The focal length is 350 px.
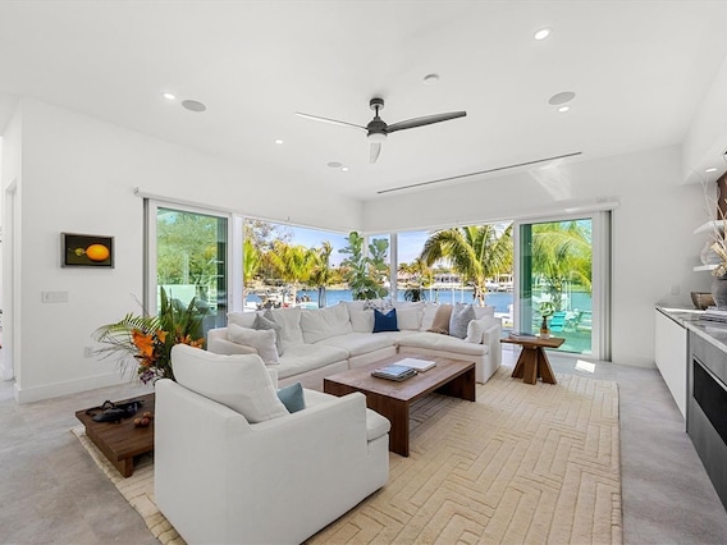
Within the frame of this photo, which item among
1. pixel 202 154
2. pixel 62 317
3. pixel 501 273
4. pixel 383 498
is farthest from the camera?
pixel 501 273

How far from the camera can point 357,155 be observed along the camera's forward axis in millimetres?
5030

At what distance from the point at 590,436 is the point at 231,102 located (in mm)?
4433

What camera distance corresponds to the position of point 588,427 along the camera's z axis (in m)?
2.94

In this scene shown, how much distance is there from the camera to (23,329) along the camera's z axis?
3398 millimetres

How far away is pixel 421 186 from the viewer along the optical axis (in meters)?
6.63

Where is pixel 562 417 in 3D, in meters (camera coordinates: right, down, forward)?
(1.78, 1.30, 3.16)

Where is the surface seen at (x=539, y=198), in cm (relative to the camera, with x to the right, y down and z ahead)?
(285, -120, 571)

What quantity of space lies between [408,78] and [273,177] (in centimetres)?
338

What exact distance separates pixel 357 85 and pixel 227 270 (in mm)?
3340

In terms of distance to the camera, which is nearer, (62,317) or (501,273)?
(62,317)

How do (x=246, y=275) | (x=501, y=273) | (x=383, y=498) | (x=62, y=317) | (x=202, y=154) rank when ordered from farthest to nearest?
1. (x=501, y=273)
2. (x=246, y=275)
3. (x=202, y=154)
4. (x=62, y=317)
5. (x=383, y=498)

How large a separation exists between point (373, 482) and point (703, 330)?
2462mm

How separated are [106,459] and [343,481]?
1.79 m

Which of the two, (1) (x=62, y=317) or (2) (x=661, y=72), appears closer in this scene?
(2) (x=661, y=72)

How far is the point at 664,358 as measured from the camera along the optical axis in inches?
153

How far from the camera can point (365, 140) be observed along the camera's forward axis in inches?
175

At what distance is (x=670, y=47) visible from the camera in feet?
8.87

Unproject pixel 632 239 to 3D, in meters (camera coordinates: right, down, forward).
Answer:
(3.83, -0.47, 5.05)

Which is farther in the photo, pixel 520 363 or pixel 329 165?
pixel 329 165

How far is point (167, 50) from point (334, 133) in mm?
1978

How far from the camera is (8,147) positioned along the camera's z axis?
4016 mm

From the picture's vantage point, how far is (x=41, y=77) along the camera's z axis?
3.05 meters
